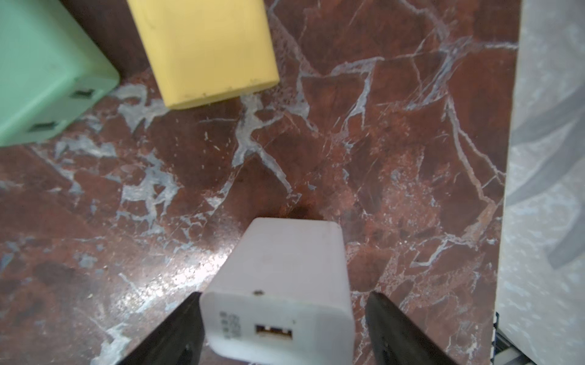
- how far sideways is the white USB charger at pixel 278,284 from the tool tip
Measure in mm.
- 3 mm to the left
- Please find the distance between the green charger at pixel 41,79 and the gripper's fingertips. Measure in mm.
- 113 mm
- If I want the jaws centered on the white USB charger at pixel 278,284 vertically in the wrist view, how far up or down do I go? Measure in mm.
- 30 mm up
